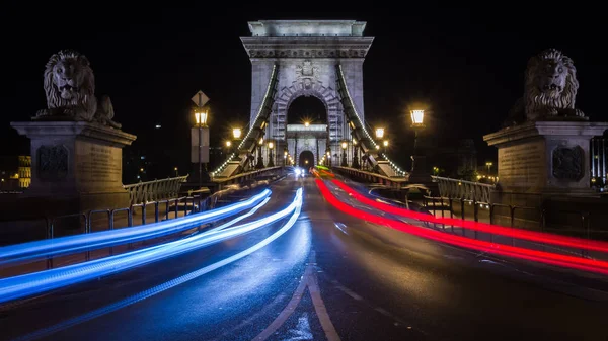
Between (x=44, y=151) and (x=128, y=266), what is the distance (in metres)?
6.94

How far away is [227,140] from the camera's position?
143ft

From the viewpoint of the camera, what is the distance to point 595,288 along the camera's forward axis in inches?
314

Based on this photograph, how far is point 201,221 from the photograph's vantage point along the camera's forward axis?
15891mm

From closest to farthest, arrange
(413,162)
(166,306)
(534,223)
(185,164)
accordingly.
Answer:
(166,306) → (534,223) → (413,162) → (185,164)

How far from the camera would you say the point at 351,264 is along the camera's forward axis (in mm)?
10008

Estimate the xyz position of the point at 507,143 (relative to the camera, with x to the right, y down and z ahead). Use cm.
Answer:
(626, -84, 1686)

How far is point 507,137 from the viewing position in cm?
1650

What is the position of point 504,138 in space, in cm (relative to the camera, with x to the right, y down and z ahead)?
(613, -99, 1675)

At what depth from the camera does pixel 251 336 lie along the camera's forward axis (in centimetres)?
551

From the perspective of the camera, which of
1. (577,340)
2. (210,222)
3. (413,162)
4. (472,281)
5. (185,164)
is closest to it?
(577,340)

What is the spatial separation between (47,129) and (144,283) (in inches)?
325

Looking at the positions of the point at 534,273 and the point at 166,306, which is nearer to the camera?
the point at 166,306

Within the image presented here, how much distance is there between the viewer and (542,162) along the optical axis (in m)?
14.7

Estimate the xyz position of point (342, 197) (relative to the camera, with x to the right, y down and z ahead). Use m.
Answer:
(2.02, 1.46, 29.12)

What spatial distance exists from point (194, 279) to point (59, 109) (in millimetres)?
8988

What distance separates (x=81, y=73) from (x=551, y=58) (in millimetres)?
13239

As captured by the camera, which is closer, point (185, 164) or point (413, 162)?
point (413, 162)

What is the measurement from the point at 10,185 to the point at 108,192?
133ft

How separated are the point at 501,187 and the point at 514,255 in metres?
6.52

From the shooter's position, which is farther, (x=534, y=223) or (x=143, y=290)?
(x=534, y=223)

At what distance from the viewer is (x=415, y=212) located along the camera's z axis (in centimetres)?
2073

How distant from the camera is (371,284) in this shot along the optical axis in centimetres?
808
